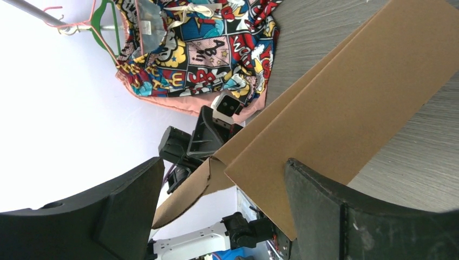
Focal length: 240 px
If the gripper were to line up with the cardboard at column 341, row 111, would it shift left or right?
right

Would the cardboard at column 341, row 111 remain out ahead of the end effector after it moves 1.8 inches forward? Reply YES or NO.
NO.

